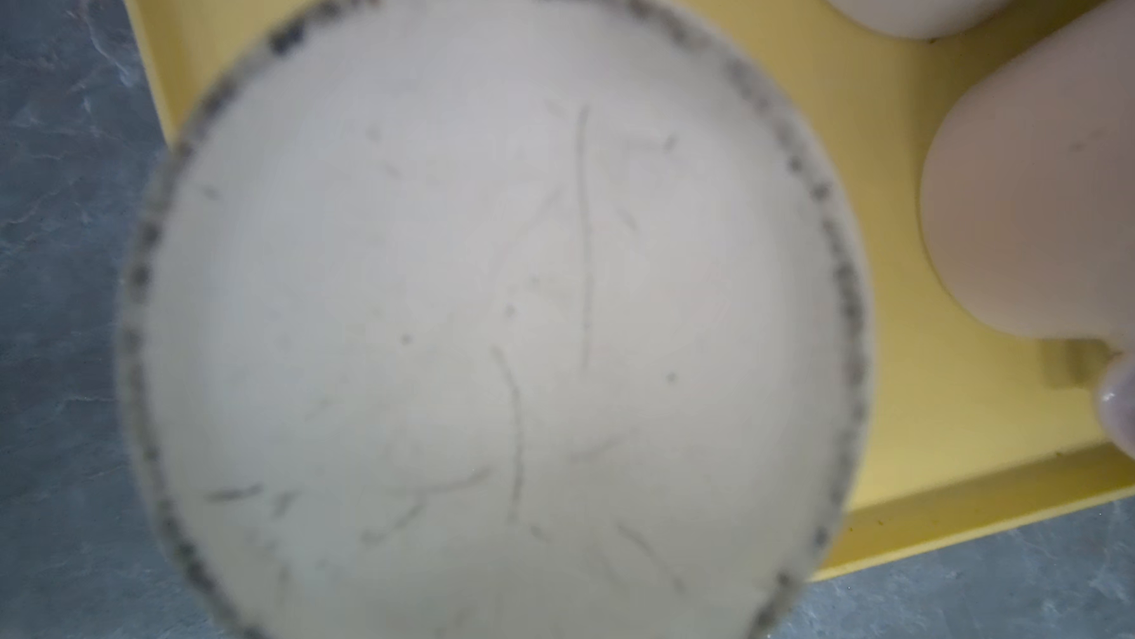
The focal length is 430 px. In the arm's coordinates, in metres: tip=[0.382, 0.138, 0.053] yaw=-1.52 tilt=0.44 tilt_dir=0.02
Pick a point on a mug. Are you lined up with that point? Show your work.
Mug: at (1073, 174)
Where the gripper would land: (589, 519)
Offset right in the image ≈ 0.105 m
Offset up in the image ≈ 0.086 m
Image right, in the arm's axes = (cos(yaw), sin(yaw)) = (cos(-1.52), sin(-1.52)) = (0.051, -0.999)
Image up, in the arm's axes = (-sin(yaw), cos(yaw)) = (0.999, 0.051)
Move = offset right × image right + offset up × image up = 0.105 × (0.051, -0.999) + 0.086 × (0.999, 0.051) = (0.091, -0.101) m
Goal = tip + move = (0.382, 0.138) + (0.091, -0.101) = (0.473, 0.037) m
Distance to move = √(0.091² + (-0.101)²) = 0.136 m
Lined up (within 0.02 m)? 0.136 ≥ 0.02, so no
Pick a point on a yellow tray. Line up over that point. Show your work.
Yellow tray: at (988, 451)
Where the gripper would land: (589, 519)
Offset right in the image ≈ 0.128 m
Offset up in the image ≈ 0.020 m
Image right, in the arm's axes = (cos(yaw), sin(yaw)) = (cos(-1.52), sin(-1.52)) = (0.051, -0.999)
Image up, in the arm's axes = (-sin(yaw), cos(yaw)) = (0.999, 0.051)
Move = offset right × image right + offset up × image up = 0.128 × (0.051, -0.999) + 0.020 × (0.999, 0.051) = (0.027, -0.127) m
Goal = tip + move = (0.382, 0.138) + (0.027, -0.127) = (0.409, 0.011) m
Distance to move = √(0.027² + (-0.127)²) = 0.130 m
Lined up before moving (within 0.02 m)? 0.130 ≥ 0.02, so no
